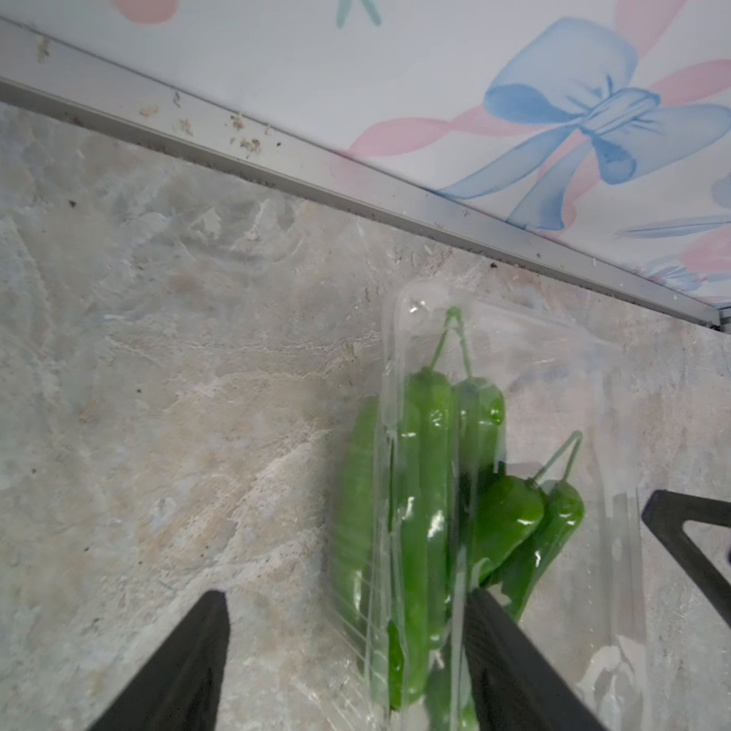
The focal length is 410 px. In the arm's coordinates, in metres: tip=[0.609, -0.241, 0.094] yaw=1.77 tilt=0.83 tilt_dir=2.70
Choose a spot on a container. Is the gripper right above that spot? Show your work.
Container: pixel (427, 541)
Going straight down, the gripper lands at: (247, 545)
Error right in the image ~ 0.050 m
Error up in the image ~ 0.002 m
Image right, in the arm's axes = (cos(yaw), sin(yaw)) = (cos(1.77), sin(1.77)) = (-0.198, 0.980)
Image up, in the arm's axes = (-sin(yaw), cos(yaw)) = (-0.980, -0.198)
Move = error right * image right + error up * image up = 0.050 * (-0.198, 0.980) + 0.002 * (-0.980, -0.198) = (-0.012, 0.049) m
New position = tip + move = (0.609, -0.241) + (-0.012, 0.049) = (0.597, -0.192) m
Length of the move = sqrt((-0.012)**2 + 0.049**2) = 0.050 m
Lined up (within 0.02 m)? 0.050 >= 0.02, so no
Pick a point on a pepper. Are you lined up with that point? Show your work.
Pepper: pixel (354, 526)
Going straight down, the gripper lands at: (247, 545)
Error right in the image ~ 0.038 m
Error up in the image ~ 0.003 m
Image right, in the arm's axes = (cos(yaw), sin(yaw)) = (cos(1.77), sin(1.77)) = (-0.198, 0.980)
Image up, in the arm's axes = (-sin(yaw), cos(yaw)) = (-0.980, -0.198)
Move = error right * image right + error up * image up = 0.038 * (-0.198, 0.980) + 0.003 * (-0.980, -0.198) = (-0.010, 0.037) m
New position = tip + move = (0.609, -0.241) + (-0.010, 0.037) = (0.599, -0.204) m
Length of the move = sqrt((-0.010)**2 + 0.037**2) = 0.038 m
Lined up (within 0.02 m)? 0.038 >= 0.02, so no
